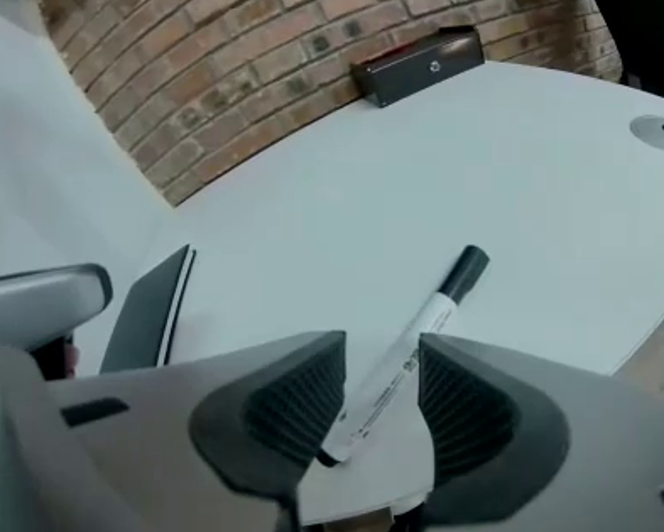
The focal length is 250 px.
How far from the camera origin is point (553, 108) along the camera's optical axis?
0.183 m

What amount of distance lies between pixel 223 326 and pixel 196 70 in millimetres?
507

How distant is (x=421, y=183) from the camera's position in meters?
0.223

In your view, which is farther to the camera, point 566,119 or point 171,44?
point 171,44

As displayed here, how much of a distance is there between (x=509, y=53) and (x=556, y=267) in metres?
0.719

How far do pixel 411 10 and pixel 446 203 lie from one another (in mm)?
526

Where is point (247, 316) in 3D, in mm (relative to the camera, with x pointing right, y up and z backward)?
(-75, -46, -231)

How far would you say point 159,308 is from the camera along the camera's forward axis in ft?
0.930

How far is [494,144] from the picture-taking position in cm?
20.2

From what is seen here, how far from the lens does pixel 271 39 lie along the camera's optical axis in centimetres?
38.9

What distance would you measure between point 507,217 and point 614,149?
0.431 ft

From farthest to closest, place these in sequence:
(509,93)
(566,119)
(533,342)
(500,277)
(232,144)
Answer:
1. (232,144)
2. (509,93)
3. (566,119)
4. (500,277)
5. (533,342)

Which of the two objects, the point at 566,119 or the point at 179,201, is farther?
the point at 179,201

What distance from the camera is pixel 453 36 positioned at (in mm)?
314

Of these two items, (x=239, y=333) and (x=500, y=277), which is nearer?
(x=500, y=277)

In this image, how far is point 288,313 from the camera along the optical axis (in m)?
0.210

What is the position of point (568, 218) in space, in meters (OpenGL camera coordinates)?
(0.159, 0.025, -0.126)

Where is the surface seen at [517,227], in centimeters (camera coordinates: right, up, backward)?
(12.8, 2.3, -14.7)

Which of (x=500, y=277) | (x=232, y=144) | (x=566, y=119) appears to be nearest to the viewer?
(x=500, y=277)

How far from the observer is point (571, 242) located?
119 millimetres

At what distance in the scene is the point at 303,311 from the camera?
20.3cm

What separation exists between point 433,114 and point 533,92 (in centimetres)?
14.5

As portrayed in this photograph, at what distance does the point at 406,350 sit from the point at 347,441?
2.37 inches
